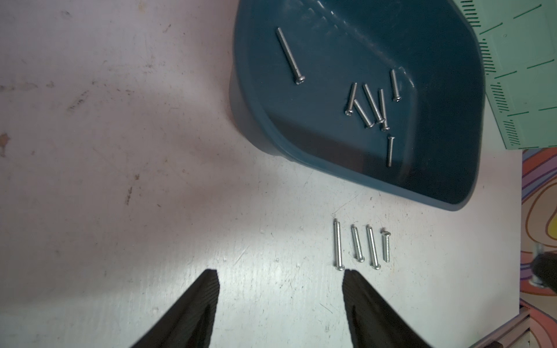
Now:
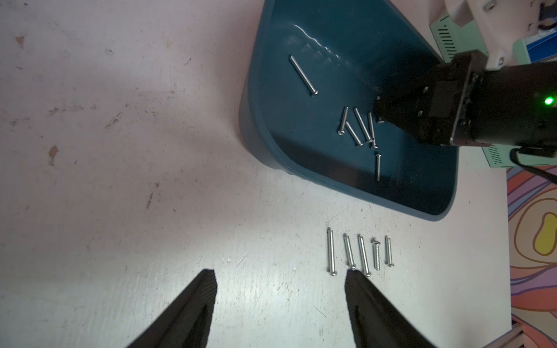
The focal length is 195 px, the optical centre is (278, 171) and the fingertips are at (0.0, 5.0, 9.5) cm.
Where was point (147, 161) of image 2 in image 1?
[123, 149]
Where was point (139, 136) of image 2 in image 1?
[112, 120]
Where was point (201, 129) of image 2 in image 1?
[187, 110]
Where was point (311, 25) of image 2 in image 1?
out of view
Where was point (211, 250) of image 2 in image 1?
[204, 249]
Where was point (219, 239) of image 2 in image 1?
[213, 236]
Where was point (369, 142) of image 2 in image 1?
[379, 123]
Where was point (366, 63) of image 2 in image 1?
[379, 30]
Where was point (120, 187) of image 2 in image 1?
[92, 181]
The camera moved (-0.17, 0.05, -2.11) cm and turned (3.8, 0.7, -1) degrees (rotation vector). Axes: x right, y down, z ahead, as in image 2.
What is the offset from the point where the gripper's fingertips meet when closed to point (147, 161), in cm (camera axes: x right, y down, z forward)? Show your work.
Match in image 1: (123, 149)
Lens distortion: small
Corrected for the turn = (123, 149) rotated by (-3.8, -0.7, 1) degrees = (120, 159)
Shift in x = 120 - 147 = -27 px
Pixels from centre = 120 - 278 = -158 px
Depth = (focal length · move right - pixels from centre · move ahead) / shift = (195 · (-0.17) - (-158) · (-2.11)) / (-27) = (-33.15 - 333.38) / (-27) = -366.53 / (-27) = 13.6 cm
Right of the camera = (x - centre x) · depth / focal length = (147 - 278) · 13.6 / 195 = -9.1 cm
Down from the camera = (y - centre y) · depth / focal length = (161 - 171) · 13.6 / 195 = -0.7 cm
From the fingertips = (right, down, depth) - fingertips = (-9.1, -0.7, 13.6) - (0.0, 5.0, 9.5) = (-9.1, -5.7, 4.1) cm
Would the fingertips close on that exact spot? no
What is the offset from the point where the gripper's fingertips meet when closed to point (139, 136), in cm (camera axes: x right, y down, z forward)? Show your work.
Match in image 1: (112, 120)
Lens distortion: small
Corrected for the turn = (112, 120) rotated by (-3.8, -0.7, 1) degrees = (111, 130)
Shift in x = 111 - 139 = -28 px
Pixels from centre = 111 - 278 = -167 px
Depth = (focal length · move right - pixels from centre · move ahead) / shift = (195 · (-0.17) - (-167) · (-2.11)) / (-28) = (-33.15 - 352.37) / (-28) = -385.52 / (-28) = 13.8 cm
Right of the camera ≈ -9.9 cm
Down from the camera ≈ -2.3 cm
From the fingertips = (right, down, depth) - fingertips = (-9.9, -2.3, 13.8) - (0.0, 5.0, 9.5) = (-9.9, -7.3, 4.3) cm
Would the fingertips close on that exact spot? no
